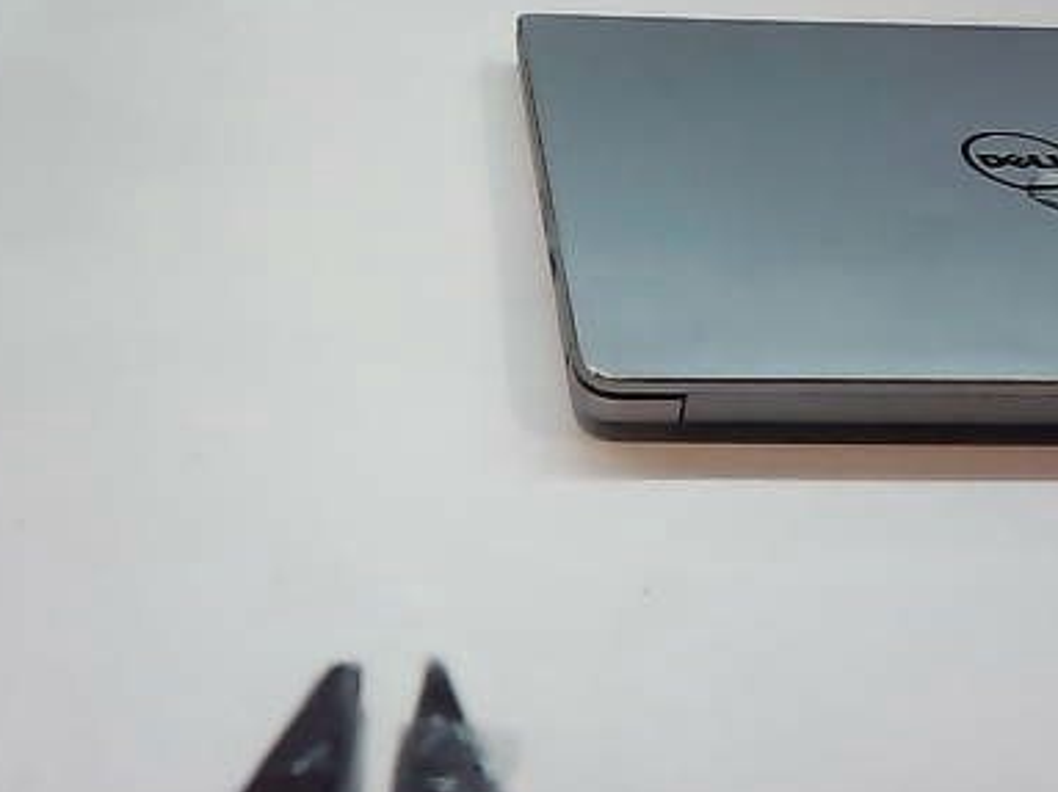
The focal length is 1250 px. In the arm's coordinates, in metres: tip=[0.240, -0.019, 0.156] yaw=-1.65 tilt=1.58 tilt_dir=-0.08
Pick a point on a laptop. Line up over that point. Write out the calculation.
Laptop: pixel (932, 407)
Spot straight below the gripper: below the image
Offset right in the image ≈ 0.121 m
Offset up in the image ≈ 0.195 m
Image right, in the arm's axes = (cos(yaw), sin(yaw)) = (cos(-1.65), sin(-1.65)) = (-0.079, -0.997)
Image up, in the arm's axes = (-sin(yaw), cos(yaw)) = (0.997, -0.079)
Move = offset right · image right + offset up · image up = 0.121 · (-0.079, -0.997) + 0.195 · (0.997, -0.079) = (0.185, -0.136) m
New position = tip + move = (0.240, -0.019) + (0.185, -0.136) = (0.425, -0.155) m
Length of the move = √(0.185² + (-0.136)²) = 0.230 m
Lined up to begin with (within 0.02 m)? 0.230 ≥ 0.02, so no
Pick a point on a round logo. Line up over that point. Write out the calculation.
Round logo: pixel (1028, 164)
Spot straight below the gripper: below the image
Offset right in the image ≈ 0.184 m
Offset up in the image ≈ 0.311 m
Image right, in the arm's axes = (cos(yaw), sin(yaw)) = (cos(-1.65), sin(-1.65)) = (-0.079, -0.997)
Image up, in the arm's axes = (-sin(yaw), cos(yaw)) = (0.997, -0.079)
Move = offset right · image right + offset up · image up = 0.184 · (-0.079, -0.997) + 0.311 · (0.997, -0.079) = (0.296, -0.208) m
New position = tip + move = (0.240, -0.019) + (0.296, -0.208) = (0.536, -0.227) m
Length of the move = √(0.296² + (-0.208)²) = 0.362 m
Lined up to begin with (within 0.02 m)? 0.362 ≥ 0.02, so no
